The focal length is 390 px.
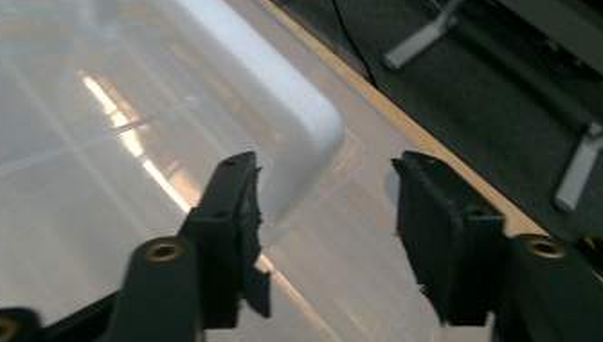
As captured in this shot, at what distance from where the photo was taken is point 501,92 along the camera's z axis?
61.88 inches

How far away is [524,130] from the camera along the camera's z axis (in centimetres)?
149.9

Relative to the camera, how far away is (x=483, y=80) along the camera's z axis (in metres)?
1.58

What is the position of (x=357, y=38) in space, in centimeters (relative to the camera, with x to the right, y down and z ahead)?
(21.6, -51.4, 150.0)

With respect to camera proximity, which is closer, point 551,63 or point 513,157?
point 513,157

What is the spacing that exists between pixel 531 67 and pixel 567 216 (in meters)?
0.72

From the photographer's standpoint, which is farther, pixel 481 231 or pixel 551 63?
pixel 551 63

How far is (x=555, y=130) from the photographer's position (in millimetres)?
1543

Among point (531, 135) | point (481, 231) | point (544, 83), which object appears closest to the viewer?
point (481, 231)

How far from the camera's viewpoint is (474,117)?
1463 mm

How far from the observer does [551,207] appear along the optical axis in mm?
1349

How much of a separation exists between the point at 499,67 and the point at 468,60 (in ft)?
0.49

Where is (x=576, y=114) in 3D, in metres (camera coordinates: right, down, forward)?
(1.146, -0.237, 1.624)

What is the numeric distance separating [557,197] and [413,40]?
76.3cm

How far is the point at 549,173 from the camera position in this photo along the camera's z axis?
1427 millimetres

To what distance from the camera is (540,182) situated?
1394mm

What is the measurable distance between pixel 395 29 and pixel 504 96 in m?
0.52

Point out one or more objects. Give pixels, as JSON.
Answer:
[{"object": "white handle", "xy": [276, 108]}]
